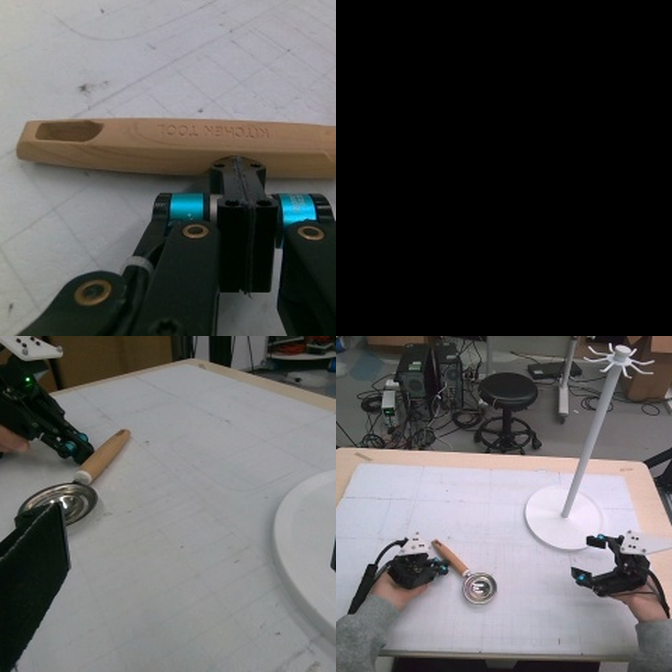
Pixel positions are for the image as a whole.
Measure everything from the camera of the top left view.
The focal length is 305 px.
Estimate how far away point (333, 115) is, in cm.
14.4
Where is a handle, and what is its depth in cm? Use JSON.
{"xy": [185, 146], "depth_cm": 10.7}
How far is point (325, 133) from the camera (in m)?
0.114
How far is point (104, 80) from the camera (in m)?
0.139
